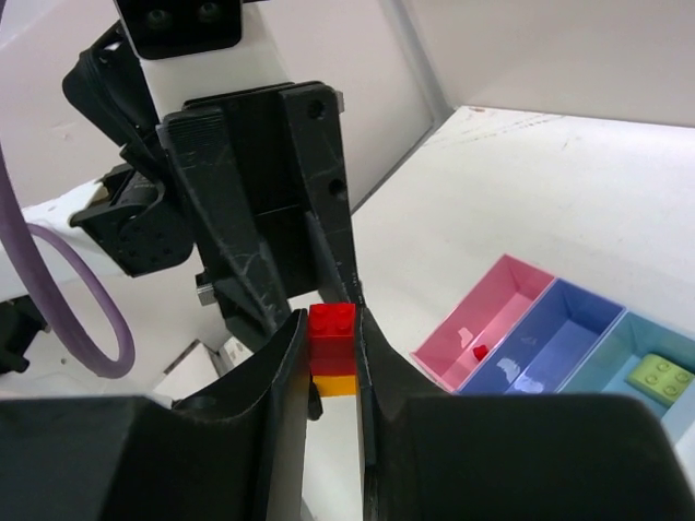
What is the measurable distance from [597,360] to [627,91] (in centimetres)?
41.8

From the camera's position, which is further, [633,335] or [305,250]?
[633,335]

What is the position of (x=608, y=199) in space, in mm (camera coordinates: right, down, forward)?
(344, -81, 563)

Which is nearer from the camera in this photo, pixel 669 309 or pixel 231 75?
pixel 231 75

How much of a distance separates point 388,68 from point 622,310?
0.699 m

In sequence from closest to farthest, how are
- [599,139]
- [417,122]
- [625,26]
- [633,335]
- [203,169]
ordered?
1. [203,169]
2. [633,335]
3. [625,26]
4. [599,139]
5. [417,122]

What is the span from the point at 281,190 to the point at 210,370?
2.256ft

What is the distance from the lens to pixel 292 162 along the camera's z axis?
0.187 meters

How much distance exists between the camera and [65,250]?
286 millimetres

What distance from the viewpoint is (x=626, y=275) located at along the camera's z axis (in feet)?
1.590

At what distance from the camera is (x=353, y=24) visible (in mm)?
826

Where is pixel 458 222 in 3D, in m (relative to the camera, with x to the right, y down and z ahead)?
(0.178, -0.061, 0.692)

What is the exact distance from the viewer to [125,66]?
213 millimetres

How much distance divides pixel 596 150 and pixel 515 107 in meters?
0.214

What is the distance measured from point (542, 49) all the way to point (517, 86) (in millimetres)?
101

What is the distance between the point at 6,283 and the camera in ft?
1.047

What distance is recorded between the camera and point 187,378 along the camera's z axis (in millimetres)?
824

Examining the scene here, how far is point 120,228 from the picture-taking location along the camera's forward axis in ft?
0.897

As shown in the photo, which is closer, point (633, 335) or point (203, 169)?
point (203, 169)

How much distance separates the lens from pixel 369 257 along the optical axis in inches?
29.82

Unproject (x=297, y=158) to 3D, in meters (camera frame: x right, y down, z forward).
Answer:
(-0.020, -0.041, 0.175)

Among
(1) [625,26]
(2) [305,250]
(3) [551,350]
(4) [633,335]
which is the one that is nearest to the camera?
(2) [305,250]

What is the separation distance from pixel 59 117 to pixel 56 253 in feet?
1.502
